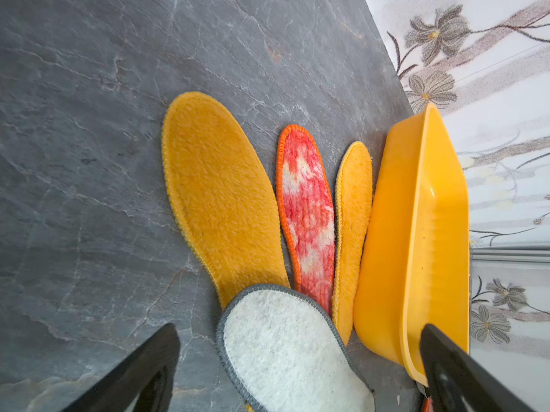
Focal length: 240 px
- The felt insole located at (287, 346) or the point at (498, 288): which one is farther away from the camera?
= point at (498, 288)
- Tell me which of the point at (312, 283) and the point at (31, 337) sits nearer to the lens.
= point at (31, 337)
- Could you estimate how far the point at (130, 181) is from the camera? (Unit: centimeters)
= 14.8
- Depth-wise, which is further back, the point at (484, 391) or the point at (182, 83)?
= point at (182, 83)
